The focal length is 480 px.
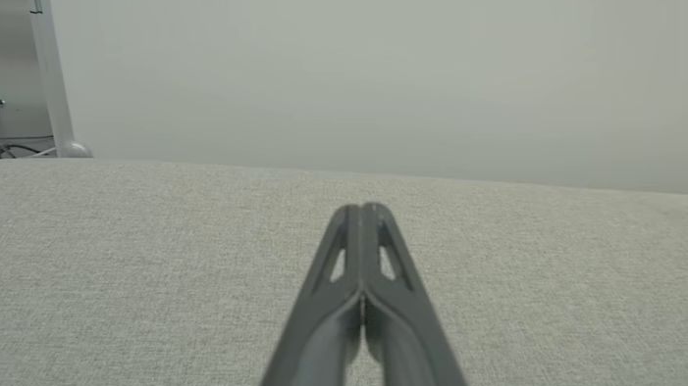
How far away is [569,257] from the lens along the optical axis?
13.25 inches

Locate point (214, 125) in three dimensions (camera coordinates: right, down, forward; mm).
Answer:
(-167, -87, 619)

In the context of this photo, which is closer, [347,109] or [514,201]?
[514,201]

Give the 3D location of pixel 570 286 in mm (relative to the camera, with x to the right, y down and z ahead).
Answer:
(146, 61, 309)

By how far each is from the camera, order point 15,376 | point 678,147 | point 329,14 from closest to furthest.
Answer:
point 15,376
point 329,14
point 678,147

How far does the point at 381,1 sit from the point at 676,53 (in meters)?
0.361

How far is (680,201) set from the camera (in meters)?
0.458

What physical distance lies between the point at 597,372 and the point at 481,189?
198 mm

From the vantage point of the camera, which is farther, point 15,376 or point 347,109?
point 347,109

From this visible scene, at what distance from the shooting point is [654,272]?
332 mm

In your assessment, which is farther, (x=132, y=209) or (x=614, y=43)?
(x=614, y=43)

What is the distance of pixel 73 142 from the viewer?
2.072 ft

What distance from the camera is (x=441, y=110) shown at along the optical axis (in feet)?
1.981

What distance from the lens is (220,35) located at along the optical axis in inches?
22.03

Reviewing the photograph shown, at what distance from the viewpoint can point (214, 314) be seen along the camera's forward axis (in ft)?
0.837

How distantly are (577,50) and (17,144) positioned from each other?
1094 mm

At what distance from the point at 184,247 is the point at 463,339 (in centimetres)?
17.5

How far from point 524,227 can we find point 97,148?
54.8 cm

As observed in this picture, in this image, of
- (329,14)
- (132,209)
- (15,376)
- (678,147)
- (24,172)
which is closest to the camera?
(15,376)

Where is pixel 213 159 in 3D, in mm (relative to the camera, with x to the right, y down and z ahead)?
(-175, -46, 644)

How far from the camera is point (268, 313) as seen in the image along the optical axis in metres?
0.258

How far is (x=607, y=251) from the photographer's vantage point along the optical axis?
0.350 m

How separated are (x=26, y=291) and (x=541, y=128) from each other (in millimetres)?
574
